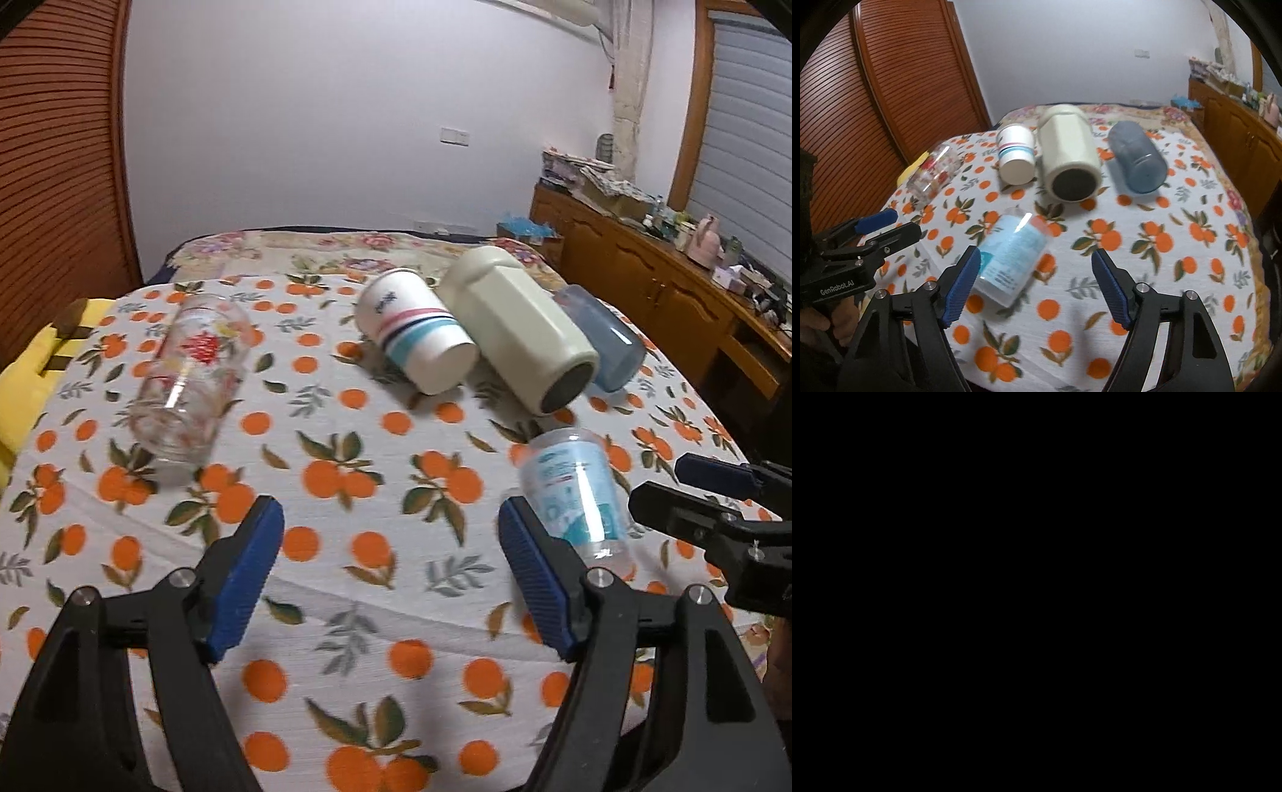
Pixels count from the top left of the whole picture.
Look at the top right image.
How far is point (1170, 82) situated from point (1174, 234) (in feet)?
7.404

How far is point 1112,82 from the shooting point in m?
1.609

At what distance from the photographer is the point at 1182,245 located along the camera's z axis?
0.156 meters

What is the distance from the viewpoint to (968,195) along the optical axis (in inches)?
11.46

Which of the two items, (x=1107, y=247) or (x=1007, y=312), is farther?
(x=1107, y=247)

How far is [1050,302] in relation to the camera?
15.4 cm

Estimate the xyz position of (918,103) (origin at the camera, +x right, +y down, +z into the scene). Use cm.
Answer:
(-61.7, -50.6, 73.5)

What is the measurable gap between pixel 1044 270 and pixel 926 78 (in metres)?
1.120

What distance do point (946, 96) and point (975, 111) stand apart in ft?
0.990

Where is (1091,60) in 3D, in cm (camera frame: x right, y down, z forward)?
(59.2, -148.1, 149.7)

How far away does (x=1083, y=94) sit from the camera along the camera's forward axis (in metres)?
1.818

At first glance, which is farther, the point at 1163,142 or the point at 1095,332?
the point at 1163,142

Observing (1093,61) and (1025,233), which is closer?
(1025,233)

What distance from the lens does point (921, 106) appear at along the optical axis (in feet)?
2.502

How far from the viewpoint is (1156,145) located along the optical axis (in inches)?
11.61

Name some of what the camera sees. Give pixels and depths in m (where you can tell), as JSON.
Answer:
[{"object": "cream faceted tumbler", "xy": [1069, 157], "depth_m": 0.192}, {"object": "blue translucent cup", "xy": [1137, 157], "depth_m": 0.196}, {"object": "floral glass", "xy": [934, 173]}]

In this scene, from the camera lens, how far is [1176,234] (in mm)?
169

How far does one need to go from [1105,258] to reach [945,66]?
1.306 m
